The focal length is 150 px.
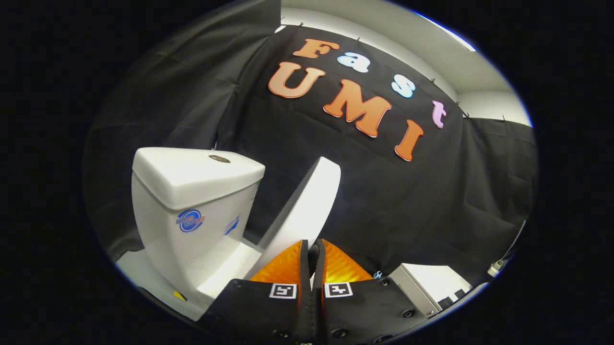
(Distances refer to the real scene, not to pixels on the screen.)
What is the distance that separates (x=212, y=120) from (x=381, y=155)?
1230 mm

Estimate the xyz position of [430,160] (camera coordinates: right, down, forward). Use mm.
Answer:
(926, -132, 936)

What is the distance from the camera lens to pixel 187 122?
27.14 inches

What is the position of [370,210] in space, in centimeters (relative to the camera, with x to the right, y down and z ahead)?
(42.7, 29.8, 104.3)

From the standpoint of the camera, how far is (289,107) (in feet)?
3.257

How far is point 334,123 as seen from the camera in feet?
3.217

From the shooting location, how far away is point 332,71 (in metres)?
0.911

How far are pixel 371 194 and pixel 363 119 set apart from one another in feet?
1.995

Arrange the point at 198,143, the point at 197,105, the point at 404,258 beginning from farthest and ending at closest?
the point at 404,258
the point at 198,143
the point at 197,105

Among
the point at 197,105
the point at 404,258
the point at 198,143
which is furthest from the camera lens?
the point at 404,258

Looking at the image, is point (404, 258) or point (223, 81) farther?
point (404, 258)

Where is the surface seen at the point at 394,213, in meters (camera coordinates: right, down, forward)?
(0.633, 0.337, 1.022)

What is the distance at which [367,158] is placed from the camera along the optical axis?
3.257ft

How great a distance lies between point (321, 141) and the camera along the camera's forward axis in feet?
3.308

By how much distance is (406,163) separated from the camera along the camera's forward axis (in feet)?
3.165

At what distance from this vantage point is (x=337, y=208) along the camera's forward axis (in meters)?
1.070

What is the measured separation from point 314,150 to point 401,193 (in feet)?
2.400

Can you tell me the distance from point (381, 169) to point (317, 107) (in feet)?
2.189

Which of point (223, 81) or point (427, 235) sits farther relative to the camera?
point (427, 235)

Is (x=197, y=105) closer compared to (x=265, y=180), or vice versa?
(x=197, y=105)

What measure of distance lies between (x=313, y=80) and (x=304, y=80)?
72 mm

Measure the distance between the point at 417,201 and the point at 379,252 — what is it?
591 mm

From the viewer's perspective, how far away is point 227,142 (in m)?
1.073
